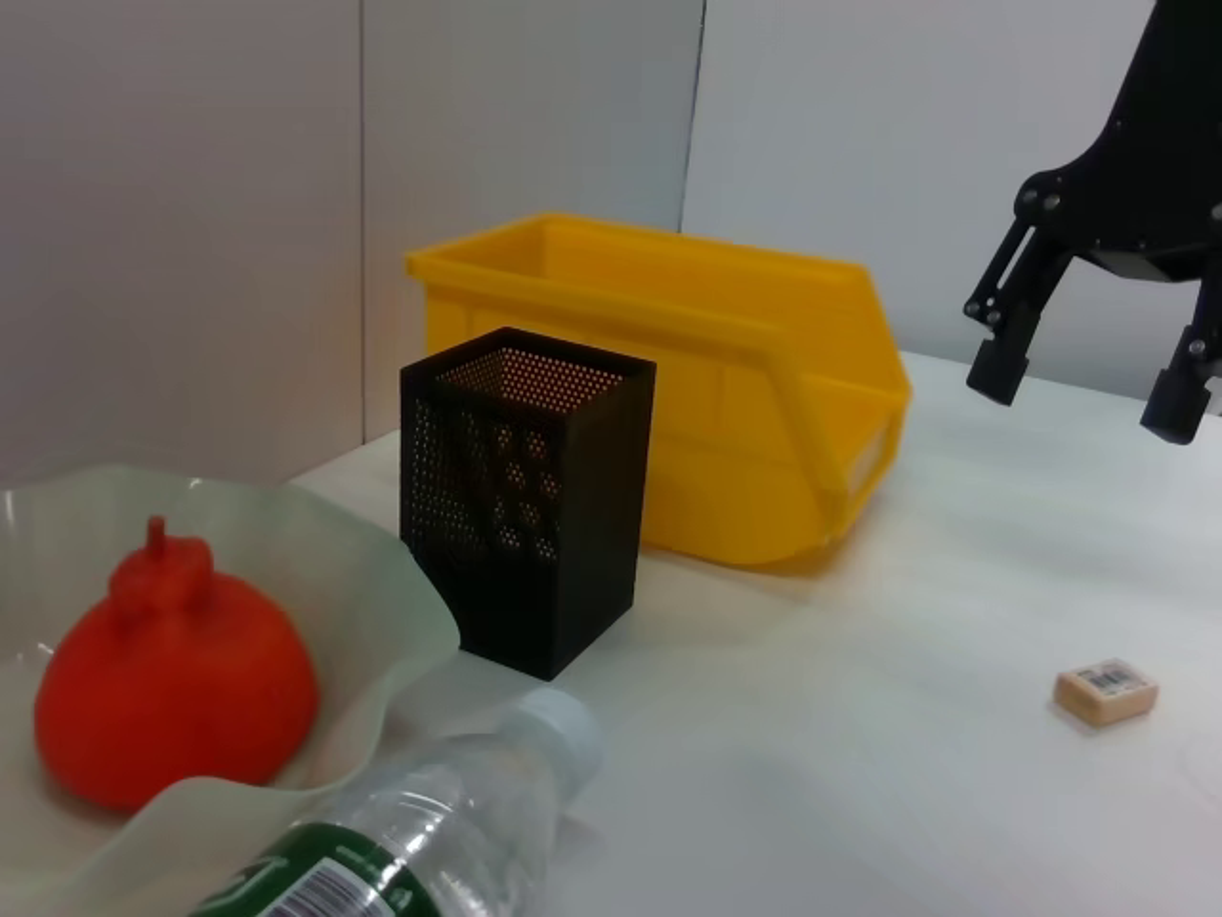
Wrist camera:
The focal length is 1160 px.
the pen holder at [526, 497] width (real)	9.5 centimetres.
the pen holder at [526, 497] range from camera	41.0 centimetres.
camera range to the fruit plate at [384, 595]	39.8 centimetres.
